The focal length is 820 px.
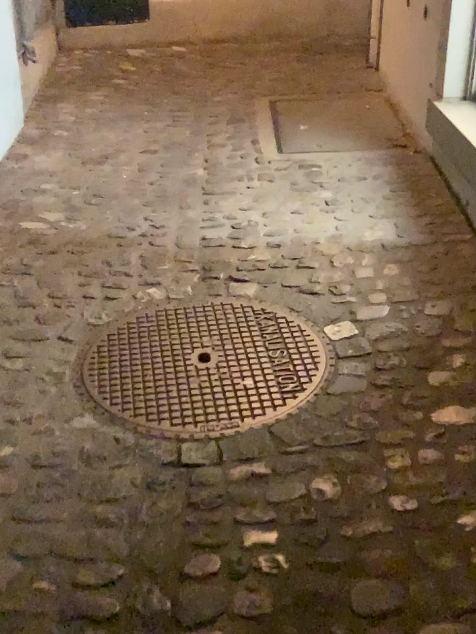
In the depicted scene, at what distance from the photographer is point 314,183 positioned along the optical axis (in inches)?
136

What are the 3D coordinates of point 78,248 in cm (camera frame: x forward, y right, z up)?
(293, -57, 24)

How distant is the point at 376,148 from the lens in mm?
3808

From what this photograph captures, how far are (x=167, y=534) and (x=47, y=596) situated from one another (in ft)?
0.91

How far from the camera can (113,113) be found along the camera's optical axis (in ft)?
14.5

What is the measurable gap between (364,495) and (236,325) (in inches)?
33.1

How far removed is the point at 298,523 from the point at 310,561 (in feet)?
0.38

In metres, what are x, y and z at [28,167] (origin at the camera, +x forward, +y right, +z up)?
(3.63, -0.92, 0.65)

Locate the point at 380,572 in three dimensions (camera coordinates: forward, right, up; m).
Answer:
(1.55, 0.27, -0.50)

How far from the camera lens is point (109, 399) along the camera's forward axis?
7.03 ft

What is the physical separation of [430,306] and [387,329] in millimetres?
186

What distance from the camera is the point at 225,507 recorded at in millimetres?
1754

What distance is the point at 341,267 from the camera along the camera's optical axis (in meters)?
2.74

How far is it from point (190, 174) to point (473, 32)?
1274 mm

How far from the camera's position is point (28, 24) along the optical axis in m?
4.59

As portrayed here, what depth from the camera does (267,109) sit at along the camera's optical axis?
14.5 ft

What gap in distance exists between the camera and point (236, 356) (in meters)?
2.30
